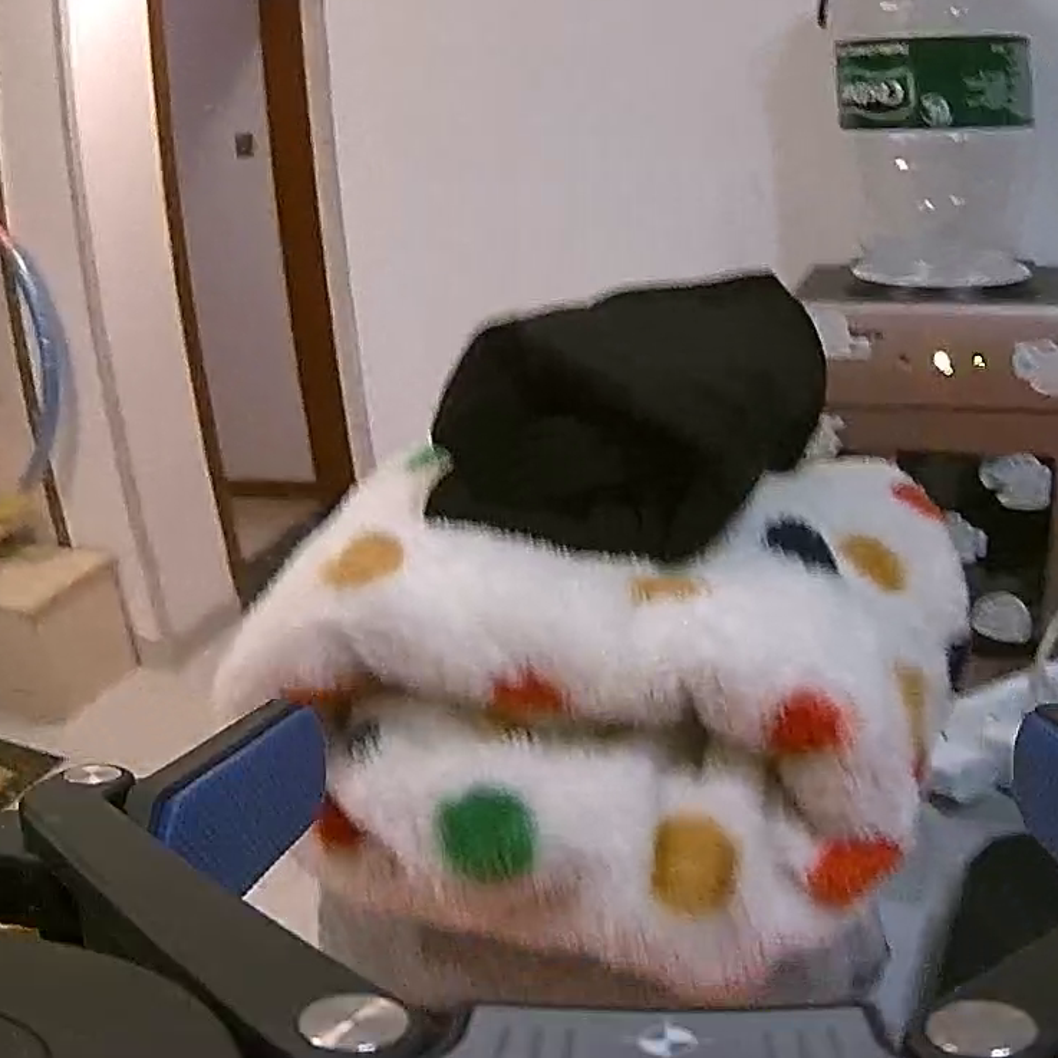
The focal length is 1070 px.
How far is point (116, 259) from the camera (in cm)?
238.4
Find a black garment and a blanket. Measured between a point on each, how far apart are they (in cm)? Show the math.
Black garment: pixel (618, 422), depth ≈ 40.8 cm
Blanket: pixel (658, 773), depth ≈ 38.2 cm
Gap across the image ≈ 13.0 cm
Depth gap = 40.8 - 38.2 = 2.6 cm
Total distance = √(gap across the image² + depth gap²) = √(13.0² + 2.6²) = 13.3 cm
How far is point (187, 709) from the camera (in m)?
2.447
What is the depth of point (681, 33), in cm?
101.0
